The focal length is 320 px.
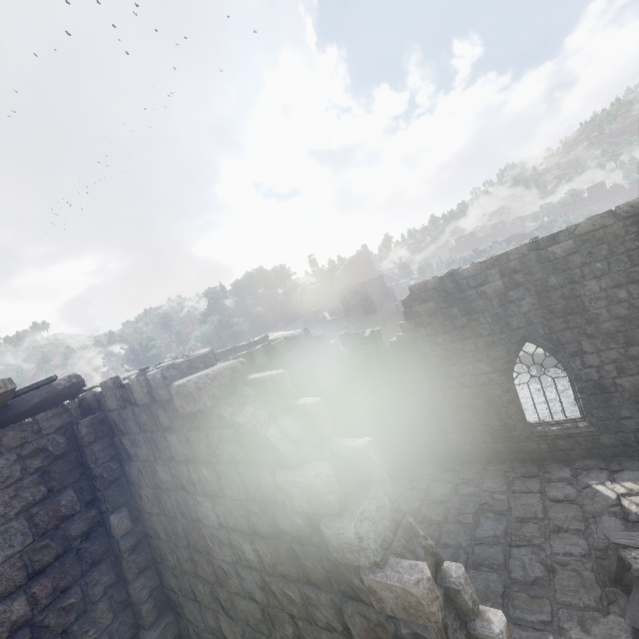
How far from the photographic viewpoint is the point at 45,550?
439 centimetres

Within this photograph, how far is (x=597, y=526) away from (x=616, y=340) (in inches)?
190

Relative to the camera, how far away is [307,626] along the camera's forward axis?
321 cm

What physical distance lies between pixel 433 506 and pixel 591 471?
4.61 m

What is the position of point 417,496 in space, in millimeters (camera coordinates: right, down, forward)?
(3311, 5967, 10758)

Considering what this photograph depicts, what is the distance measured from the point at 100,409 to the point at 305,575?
4.11m

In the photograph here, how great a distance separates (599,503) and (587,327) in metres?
4.61

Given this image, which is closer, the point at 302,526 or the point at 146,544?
the point at 302,526

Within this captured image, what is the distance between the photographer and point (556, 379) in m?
26.4

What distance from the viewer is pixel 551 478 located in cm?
961

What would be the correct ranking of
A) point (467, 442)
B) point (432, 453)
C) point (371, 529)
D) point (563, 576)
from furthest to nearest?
point (432, 453), point (467, 442), point (563, 576), point (371, 529)

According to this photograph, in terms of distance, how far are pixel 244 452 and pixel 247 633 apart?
2.55 metres

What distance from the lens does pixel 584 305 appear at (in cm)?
912

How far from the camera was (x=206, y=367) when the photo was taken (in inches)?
161

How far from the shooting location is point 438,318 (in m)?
11.3

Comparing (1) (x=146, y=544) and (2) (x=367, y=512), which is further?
(1) (x=146, y=544)

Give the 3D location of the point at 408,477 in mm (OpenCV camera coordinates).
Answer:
(3339, 5913, 11938)

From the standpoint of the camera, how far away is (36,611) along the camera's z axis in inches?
165

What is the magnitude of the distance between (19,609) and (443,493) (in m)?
10.4

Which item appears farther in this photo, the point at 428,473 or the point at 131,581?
the point at 428,473

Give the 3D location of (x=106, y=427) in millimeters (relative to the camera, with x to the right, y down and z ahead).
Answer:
(-3409, 1732, 5109)

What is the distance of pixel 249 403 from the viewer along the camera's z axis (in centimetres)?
335

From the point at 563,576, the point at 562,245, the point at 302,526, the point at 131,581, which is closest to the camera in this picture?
the point at 302,526
